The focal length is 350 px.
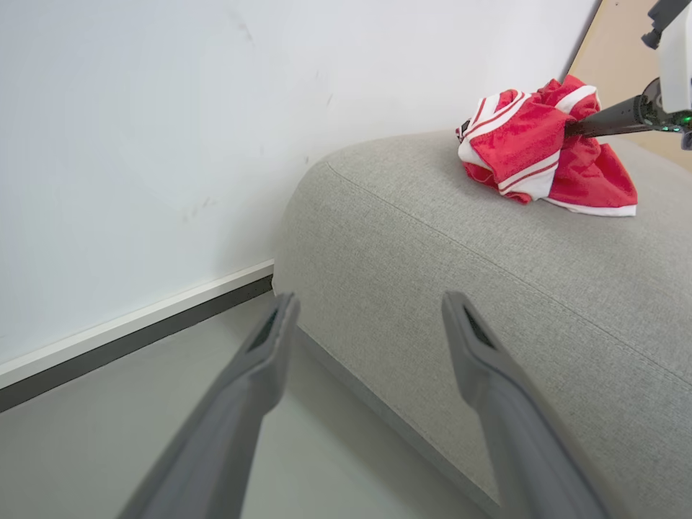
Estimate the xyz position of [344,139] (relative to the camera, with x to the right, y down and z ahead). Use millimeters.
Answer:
(-2, -221, 657)

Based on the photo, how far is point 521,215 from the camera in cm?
35.8

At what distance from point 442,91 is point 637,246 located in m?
0.60

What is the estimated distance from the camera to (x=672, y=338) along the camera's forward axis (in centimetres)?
26.5

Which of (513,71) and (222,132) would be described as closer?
(222,132)

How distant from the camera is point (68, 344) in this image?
45.3cm

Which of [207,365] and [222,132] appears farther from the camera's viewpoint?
[207,365]

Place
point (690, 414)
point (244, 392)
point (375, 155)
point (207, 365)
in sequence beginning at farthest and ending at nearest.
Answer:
point (207, 365) → point (375, 155) → point (690, 414) → point (244, 392)

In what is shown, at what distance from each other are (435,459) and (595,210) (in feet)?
1.13

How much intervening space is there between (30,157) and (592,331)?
0.53 metres

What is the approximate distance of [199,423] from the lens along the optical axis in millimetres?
64

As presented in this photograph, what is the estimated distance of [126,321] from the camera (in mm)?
501

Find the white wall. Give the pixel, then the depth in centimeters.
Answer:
[79,144], 36.4 centimeters

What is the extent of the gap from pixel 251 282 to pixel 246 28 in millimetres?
395

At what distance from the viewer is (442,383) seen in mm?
354

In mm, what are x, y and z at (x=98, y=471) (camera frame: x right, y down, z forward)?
(-292, 249, 402)

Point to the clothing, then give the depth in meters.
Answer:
[534, 152], 0.352 meters

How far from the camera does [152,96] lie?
1.287 feet

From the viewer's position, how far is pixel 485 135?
374 mm
